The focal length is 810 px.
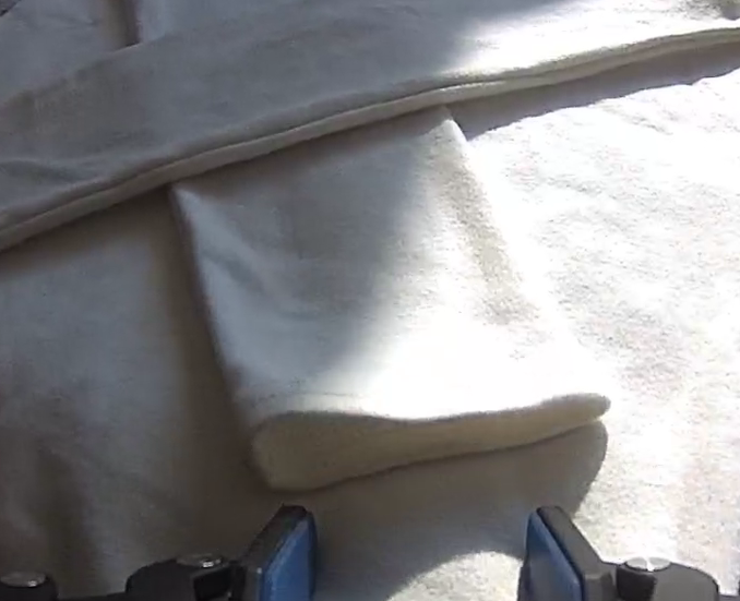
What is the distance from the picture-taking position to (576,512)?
0.537 ft

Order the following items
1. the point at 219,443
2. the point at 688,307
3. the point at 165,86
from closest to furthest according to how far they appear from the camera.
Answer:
the point at 219,443
the point at 688,307
the point at 165,86

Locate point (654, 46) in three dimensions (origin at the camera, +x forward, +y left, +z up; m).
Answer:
(0.283, -0.106, 0.097)

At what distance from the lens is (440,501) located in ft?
0.54

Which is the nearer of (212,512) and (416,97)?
(212,512)

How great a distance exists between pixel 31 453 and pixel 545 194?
15.9 centimetres

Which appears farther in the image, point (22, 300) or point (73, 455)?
point (22, 300)

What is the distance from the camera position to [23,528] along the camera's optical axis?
0.17 metres

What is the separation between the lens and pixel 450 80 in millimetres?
261

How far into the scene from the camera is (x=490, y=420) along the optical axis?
17.1cm

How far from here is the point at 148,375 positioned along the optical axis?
0.19 meters

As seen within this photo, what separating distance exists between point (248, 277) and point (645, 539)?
0.12 metres

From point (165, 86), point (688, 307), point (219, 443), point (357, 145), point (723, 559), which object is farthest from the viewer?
point (165, 86)

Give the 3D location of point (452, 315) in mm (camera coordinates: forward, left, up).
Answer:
(199, -20, -4)

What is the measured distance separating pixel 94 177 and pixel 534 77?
0.15m

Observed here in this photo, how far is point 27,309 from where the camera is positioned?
21.3 centimetres

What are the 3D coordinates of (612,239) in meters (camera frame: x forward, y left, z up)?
(0.222, -0.068, 0.018)

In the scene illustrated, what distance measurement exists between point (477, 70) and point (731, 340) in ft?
0.42

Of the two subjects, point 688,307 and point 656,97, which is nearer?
point 688,307

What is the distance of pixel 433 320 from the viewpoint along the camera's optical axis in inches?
7.82

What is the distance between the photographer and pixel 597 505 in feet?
0.54

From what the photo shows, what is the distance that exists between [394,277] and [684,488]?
90mm

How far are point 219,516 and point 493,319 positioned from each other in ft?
0.26
